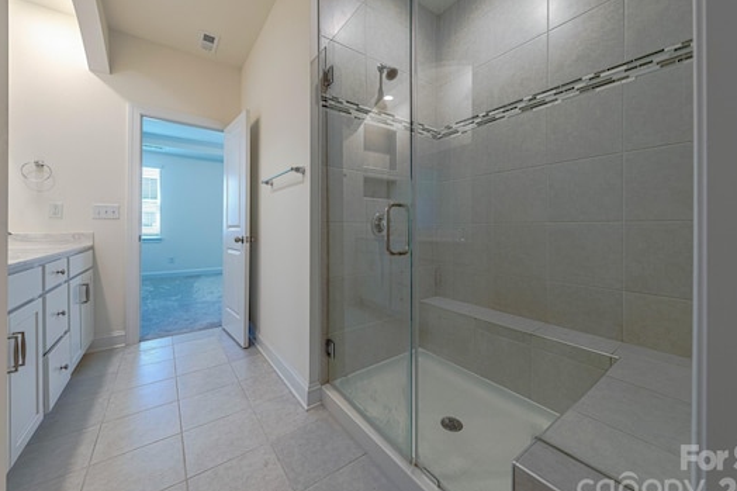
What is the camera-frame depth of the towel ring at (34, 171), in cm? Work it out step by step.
Edges: (20, 171), (52, 171)
Physical size across the line of sight ≈ 22.6 cm
Apparent size = 52 - 20 = 32 px
Focal length ≈ 290 px
Distance = focal length · physical size / apparent size = 290 · 22.6 / 32 = 204.8 cm
